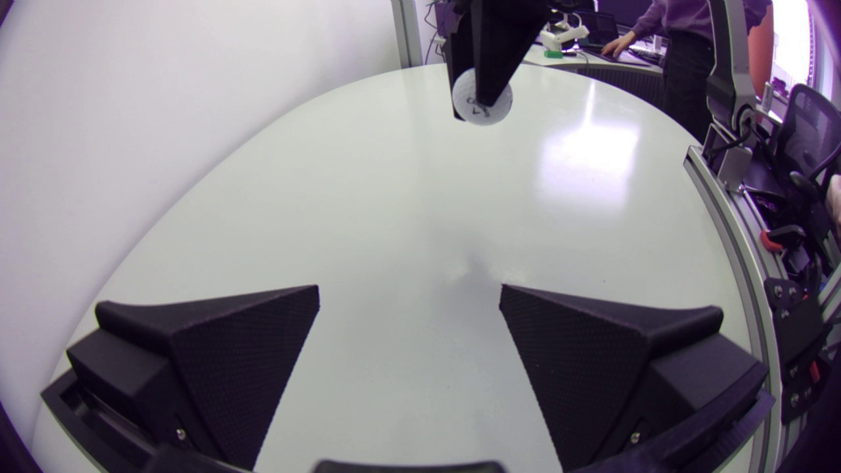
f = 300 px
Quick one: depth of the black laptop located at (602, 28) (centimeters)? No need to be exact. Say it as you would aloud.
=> ninety-six centimetres
